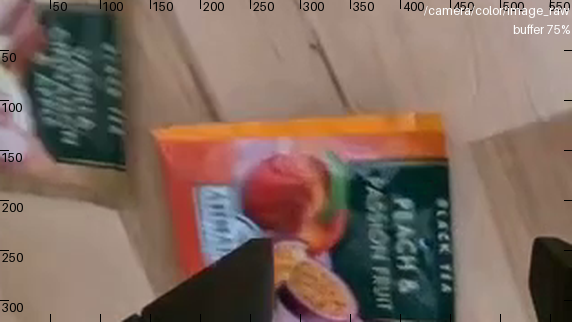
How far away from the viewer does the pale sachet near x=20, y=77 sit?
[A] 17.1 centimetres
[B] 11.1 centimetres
A
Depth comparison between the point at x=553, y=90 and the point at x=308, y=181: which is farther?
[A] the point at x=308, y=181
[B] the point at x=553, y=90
A
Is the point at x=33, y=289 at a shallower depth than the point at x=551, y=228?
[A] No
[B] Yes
A
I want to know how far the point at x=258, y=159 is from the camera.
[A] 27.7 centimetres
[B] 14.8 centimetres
B
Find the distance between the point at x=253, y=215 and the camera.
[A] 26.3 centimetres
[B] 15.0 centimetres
B
